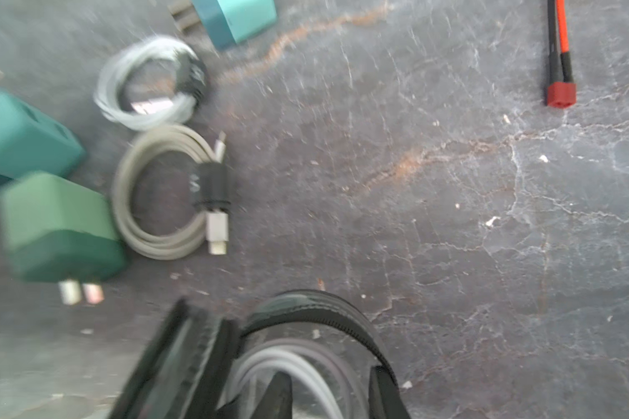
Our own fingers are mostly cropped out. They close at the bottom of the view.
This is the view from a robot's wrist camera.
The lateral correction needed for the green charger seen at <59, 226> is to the left.
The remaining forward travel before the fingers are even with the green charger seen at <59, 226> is 2.2 in.
